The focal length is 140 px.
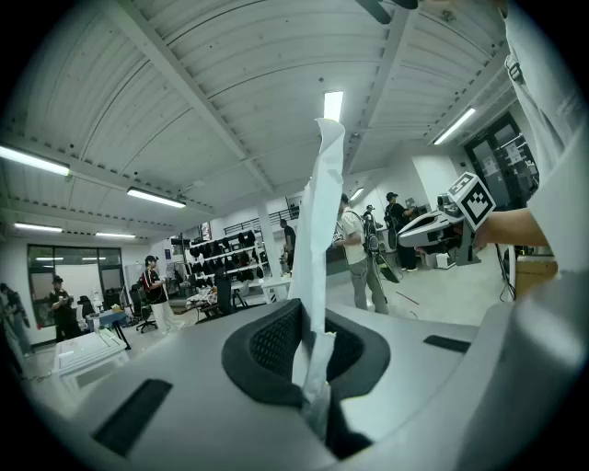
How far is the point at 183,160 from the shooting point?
1707 mm

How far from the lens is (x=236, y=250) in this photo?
3.101 m

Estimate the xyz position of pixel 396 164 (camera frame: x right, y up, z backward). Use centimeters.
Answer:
(266.1, 182.5, -300.6)

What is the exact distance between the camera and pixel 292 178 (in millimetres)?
3436

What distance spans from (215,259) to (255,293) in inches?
53.69

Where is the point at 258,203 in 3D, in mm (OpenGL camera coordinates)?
(-1024, 793, -3674)

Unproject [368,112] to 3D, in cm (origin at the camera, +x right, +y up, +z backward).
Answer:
(110.6, 183.2, -157.9)

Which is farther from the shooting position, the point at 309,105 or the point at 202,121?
the point at 309,105

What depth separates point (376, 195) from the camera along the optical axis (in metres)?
4.416

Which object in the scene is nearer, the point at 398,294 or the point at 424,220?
the point at 424,220

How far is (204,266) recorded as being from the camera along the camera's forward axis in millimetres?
3146

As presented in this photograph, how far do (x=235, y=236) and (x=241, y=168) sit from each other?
5.089 ft

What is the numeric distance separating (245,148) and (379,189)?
13.933ft

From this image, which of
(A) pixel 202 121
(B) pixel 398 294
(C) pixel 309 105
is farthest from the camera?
(B) pixel 398 294

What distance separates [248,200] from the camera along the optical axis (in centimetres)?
371.3

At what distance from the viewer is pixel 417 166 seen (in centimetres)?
240.3

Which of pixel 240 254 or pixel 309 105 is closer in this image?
pixel 309 105

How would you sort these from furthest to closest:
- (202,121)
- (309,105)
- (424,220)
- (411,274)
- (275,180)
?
(275,180)
(411,274)
(309,105)
(202,121)
(424,220)

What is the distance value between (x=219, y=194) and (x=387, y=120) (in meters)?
3.967

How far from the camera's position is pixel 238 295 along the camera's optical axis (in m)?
2.353

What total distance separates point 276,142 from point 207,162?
121.6 centimetres

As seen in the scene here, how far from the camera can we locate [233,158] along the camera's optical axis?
211.3 cm

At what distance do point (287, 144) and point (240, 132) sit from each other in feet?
2.485
